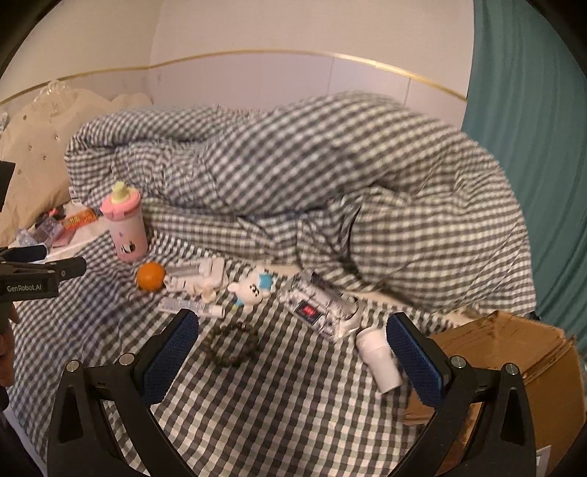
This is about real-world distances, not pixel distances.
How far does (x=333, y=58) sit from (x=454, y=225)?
42.20 inches

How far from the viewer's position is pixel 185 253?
1.401ft

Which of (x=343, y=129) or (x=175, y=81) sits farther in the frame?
(x=175, y=81)

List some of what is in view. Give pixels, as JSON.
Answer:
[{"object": "bead bracelet", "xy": [233, 345]}]

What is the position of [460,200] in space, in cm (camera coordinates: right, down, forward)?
(29.5, -8.0, 31.4)

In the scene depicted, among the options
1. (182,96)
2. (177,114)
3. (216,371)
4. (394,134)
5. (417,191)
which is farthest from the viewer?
(182,96)

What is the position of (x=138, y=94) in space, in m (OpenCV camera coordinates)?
(-1.100, -1.073, 1.042)

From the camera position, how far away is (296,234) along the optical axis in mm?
423

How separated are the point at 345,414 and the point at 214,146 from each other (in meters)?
0.446

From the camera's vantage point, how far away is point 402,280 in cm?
33.5

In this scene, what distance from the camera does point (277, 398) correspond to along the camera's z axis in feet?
0.772

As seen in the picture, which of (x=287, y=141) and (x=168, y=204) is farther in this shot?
(x=168, y=204)

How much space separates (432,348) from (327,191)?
0.989ft

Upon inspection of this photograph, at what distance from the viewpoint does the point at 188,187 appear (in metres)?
0.380

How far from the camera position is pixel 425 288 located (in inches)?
12.56

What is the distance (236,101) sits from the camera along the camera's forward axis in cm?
109.3

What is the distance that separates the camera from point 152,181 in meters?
0.409

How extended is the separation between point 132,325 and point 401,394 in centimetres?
40.9
